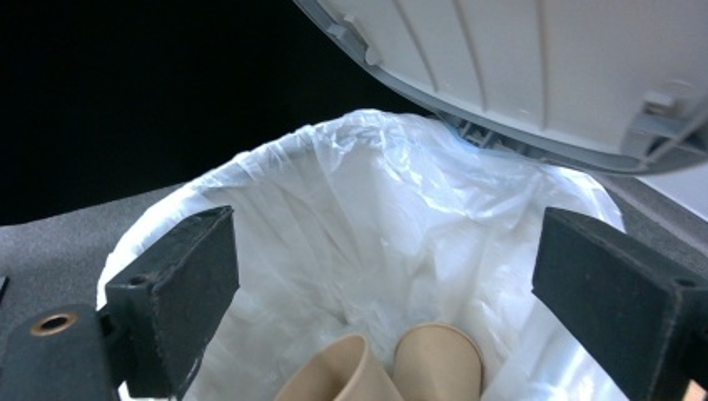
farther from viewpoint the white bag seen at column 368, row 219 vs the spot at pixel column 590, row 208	The white bag seen at column 368, row 219.
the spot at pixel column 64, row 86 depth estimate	84.7 centimetres.
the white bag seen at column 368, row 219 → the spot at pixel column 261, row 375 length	14.0 centimetres.
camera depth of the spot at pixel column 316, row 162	24.1 centimetres.
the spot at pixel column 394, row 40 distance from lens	19.0 centimetres.
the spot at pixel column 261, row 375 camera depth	26.8 centimetres.
